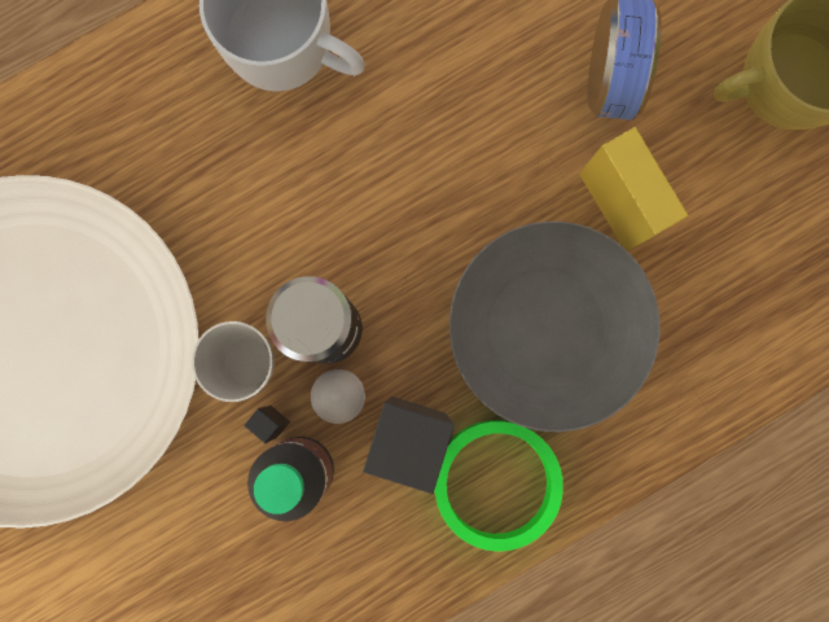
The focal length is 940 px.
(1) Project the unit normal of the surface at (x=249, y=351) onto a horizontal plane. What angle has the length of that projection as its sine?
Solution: about 0°
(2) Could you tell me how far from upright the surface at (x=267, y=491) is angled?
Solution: about 90°
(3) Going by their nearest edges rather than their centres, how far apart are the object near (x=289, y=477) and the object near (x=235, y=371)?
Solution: about 3.7 centimetres
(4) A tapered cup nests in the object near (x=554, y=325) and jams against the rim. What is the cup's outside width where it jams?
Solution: about 14.8 centimetres
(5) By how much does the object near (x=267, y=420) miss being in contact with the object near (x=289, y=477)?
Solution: about 0.5 centimetres
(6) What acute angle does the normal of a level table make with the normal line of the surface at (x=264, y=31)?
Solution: about 0°
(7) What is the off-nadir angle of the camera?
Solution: about 4°
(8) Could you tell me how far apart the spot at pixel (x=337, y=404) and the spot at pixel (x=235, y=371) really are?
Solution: about 8.9 centimetres
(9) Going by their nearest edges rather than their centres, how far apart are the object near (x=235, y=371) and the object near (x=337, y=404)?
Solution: about 3.1 centimetres
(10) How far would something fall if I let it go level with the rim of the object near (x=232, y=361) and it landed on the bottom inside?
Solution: about 6.2 centimetres
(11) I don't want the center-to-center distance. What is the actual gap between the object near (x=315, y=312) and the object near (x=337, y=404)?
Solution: about 0.5 centimetres
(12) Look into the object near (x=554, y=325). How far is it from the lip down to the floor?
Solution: about 3.9 centimetres
